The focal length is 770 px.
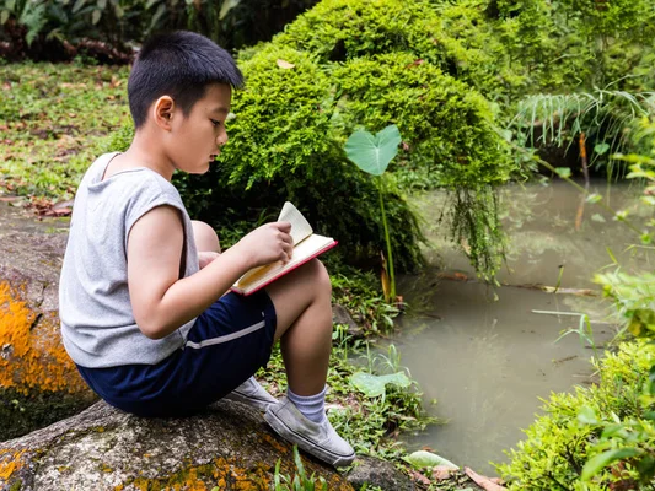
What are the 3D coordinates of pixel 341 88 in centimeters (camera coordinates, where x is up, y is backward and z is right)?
(82, -403, 7)

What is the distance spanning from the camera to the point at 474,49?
4.35 metres

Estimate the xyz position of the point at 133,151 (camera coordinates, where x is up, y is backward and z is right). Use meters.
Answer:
(0.25, -2.01, -0.51)

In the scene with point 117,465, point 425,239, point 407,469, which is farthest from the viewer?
point 425,239

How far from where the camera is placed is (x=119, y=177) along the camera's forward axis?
187 cm

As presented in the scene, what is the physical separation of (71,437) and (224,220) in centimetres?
258

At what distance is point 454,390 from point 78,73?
7.40 m

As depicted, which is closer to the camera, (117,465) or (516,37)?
(117,465)

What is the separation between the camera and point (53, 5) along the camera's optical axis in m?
10.1

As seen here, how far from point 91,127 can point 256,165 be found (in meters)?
3.74

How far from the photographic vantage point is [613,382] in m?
2.30

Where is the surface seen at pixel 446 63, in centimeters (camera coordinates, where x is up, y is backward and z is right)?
(99, -421, 65)

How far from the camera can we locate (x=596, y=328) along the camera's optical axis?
152 inches

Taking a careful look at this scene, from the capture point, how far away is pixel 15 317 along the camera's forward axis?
2705 mm

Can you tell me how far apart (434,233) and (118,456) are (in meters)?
3.80

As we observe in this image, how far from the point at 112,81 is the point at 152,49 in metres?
7.22

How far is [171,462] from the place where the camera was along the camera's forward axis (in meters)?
1.86

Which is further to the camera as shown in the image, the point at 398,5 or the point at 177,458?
the point at 398,5

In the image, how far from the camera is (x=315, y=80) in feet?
13.2

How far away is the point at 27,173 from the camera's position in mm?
5461

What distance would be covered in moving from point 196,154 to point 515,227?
396 centimetres

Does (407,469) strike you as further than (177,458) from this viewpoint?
Yes

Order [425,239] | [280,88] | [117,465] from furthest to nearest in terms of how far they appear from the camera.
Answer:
[425,239]
[280,88]
[117,465]
